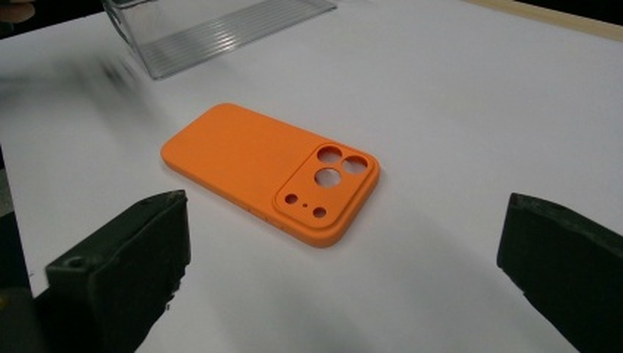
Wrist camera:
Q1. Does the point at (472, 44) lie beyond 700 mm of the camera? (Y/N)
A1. N

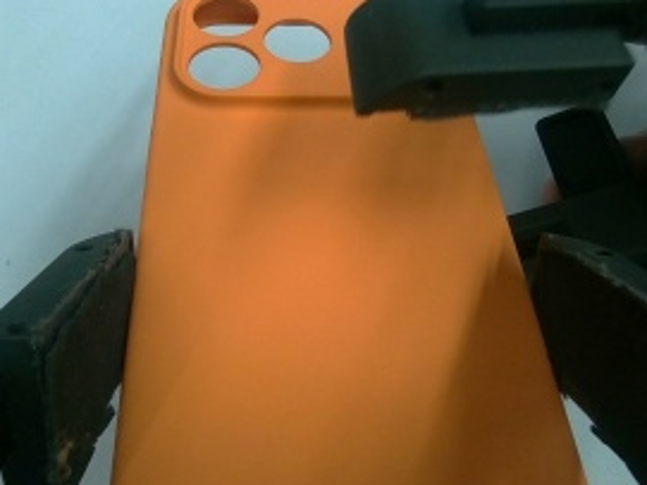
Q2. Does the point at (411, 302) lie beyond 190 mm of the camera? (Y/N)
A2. N

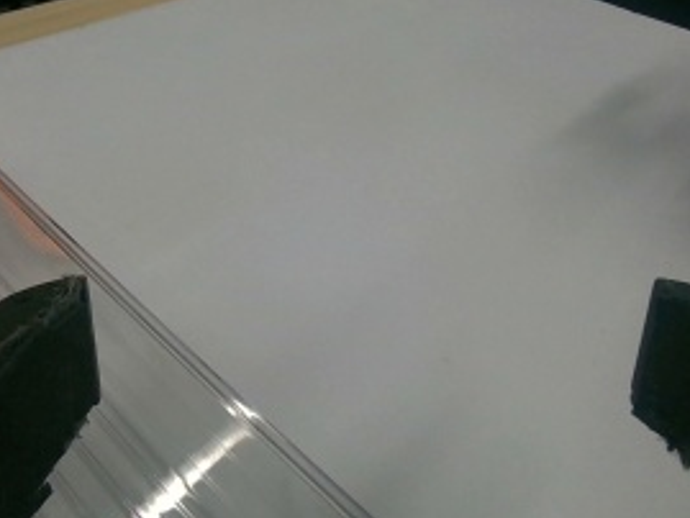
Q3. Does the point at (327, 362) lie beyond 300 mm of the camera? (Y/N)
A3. N

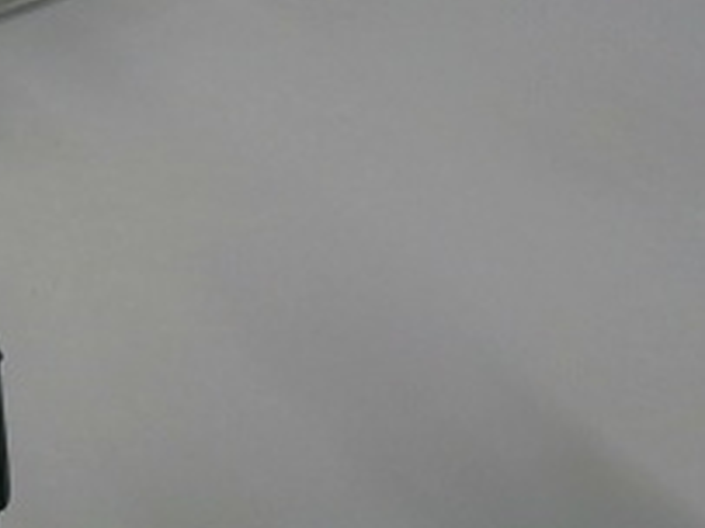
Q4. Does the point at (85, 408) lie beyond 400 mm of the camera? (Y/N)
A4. N

